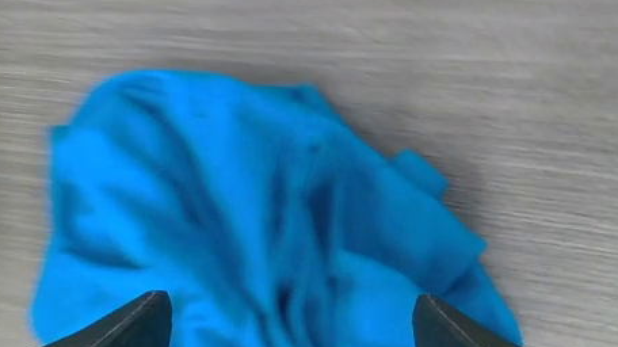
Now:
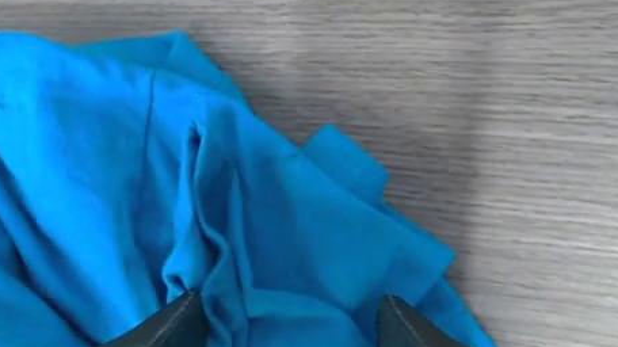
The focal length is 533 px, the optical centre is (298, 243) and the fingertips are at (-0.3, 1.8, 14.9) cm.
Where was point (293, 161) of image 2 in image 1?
[382, 171]
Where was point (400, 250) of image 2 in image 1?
[449, 239]
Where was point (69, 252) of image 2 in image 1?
[227, 213]
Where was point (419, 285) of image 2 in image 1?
[460, 265]
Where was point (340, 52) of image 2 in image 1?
[417, 106]
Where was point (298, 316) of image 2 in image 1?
[372, 275]
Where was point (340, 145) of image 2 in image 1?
[417, 163]
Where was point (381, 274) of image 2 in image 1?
[435, 254]
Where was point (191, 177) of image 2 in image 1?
[308, 175]
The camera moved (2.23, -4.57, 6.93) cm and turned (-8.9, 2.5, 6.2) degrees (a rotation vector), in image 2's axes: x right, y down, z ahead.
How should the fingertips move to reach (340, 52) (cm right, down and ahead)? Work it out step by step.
In image 1: (417, 106)
Lens distortion: small
Without the rotation = (417, 106) rotated by (8.9, -2.5, -6.2) degrees = (378, 3)
Shift in y = 3 - 52 = -49 px
Pixels from centre = 3 - 243 = -240 px
Depth = (focal length * move down - pixels from centre * move ahead) / shift = (533 * (-4.57) - (-240) * 6.93) / (-49) = (-2435.81 - (-1663.2)) / (-49) = -772.61 / (-49) = 15.8 cm
Right of the camera = (x - centre x) * depth / focal length = (340 - 298) * 15.8 / 533 = 1.2 cm
Down from the camera = (y - centre y) * depth / focal length = (52 - 243) * 15.8 / 533 = -5.7 cm
Offset = (right, down, depth) - fingertips = (1.2, -5.7, 15.8) - (-0.3, 1.8, 14.9) = (1.5, -7.5, 0.9) cm
Between the fingers? no
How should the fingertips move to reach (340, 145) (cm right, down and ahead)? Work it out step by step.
In image 1: (417, 163)
Lens distortion: small
Without the rotation = (417, 163) rotated by (8.9, -2.5, -6.2) degrees = (383, 65)
Shift in y = 65 - 145 = -80 px
Pixels from centre = 65 - 243 = -178 px
Depth = (focal length * move down - pixels from centre * move ahead) / shift = (533 * (-4.57) - (-178) * 6.93) / (-80) = (-2435.81 - (-1233.54)) / (-80) = -1202.27 / (-80) = 15.0 cm
Right of the camera = (x - centre x) * depth / focal length = (340 - 298) * 15.0 / 533 = 1.2 cm
Down from the camera = (y - centre y) * depth / focal length = (145 - 243) * 15.0 / 533 = -2.8 cm
Offset = (right, down, depth) - fingertips = (1.2, -2.8, 15.0) - (-0.3, 1.8, 14.9) = (1.5, -4.6, 0.1) cm
Between the fingers? no
